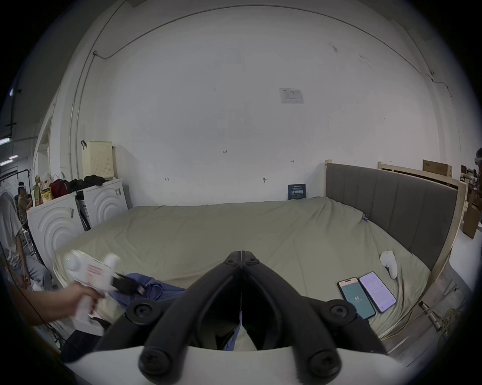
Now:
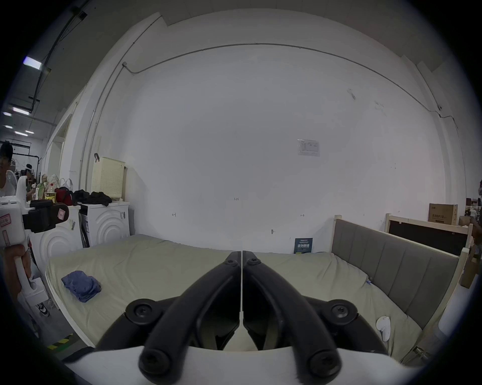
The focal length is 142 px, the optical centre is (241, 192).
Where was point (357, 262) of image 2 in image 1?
[351, 201]
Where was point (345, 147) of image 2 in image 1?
[330, 95]
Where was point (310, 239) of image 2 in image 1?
[303, 185]
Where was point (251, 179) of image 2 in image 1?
[237, 130]
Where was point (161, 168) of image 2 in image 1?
[148, 137]
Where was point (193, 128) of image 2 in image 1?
[174, 93]
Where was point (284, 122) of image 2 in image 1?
[264, 74]
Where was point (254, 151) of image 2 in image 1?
[237, 104]
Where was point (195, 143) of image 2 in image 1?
[178, 106]
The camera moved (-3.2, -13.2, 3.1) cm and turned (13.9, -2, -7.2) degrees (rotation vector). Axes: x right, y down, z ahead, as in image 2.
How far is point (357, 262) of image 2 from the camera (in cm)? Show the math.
Match in image 1: (351, 201)
Lens distortion: too large to triangulate
Estimated depth ≈ 67.3 cm
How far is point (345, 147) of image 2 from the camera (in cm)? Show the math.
Match in image 1: (330, 95)
Lens distortion: too large to triangulate
Estimated depth ≈ 118.6 cm
